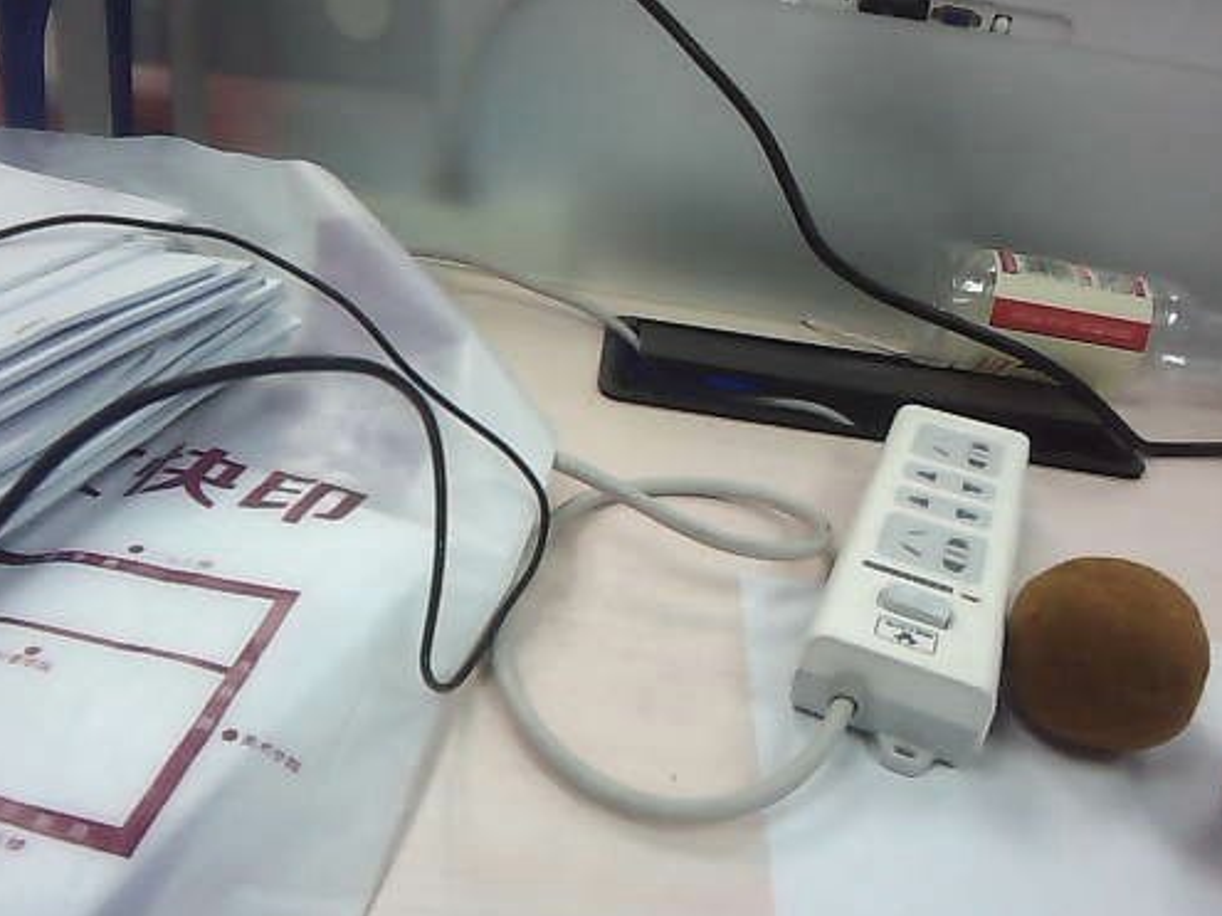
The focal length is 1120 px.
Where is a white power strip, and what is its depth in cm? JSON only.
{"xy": [909, 628], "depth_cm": 34.2}
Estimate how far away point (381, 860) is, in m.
0.285
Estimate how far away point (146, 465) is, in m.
0.369
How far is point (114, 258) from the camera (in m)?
0.371
